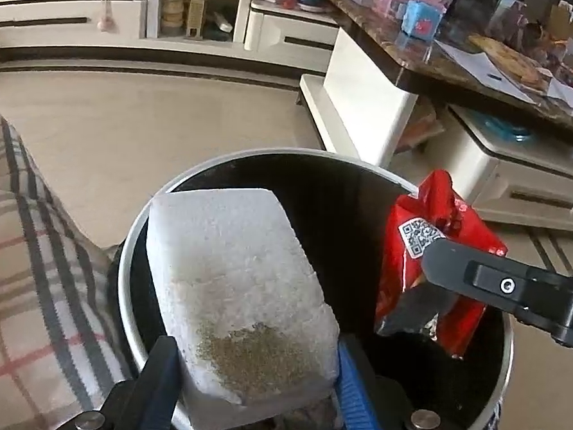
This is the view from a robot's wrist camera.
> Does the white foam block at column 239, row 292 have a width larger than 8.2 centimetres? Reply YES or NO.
NO.
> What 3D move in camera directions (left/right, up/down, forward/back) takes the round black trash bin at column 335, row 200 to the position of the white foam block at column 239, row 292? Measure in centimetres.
5.8 centimetres left, 4.4 centimetres down and 15.0 centimetres back.
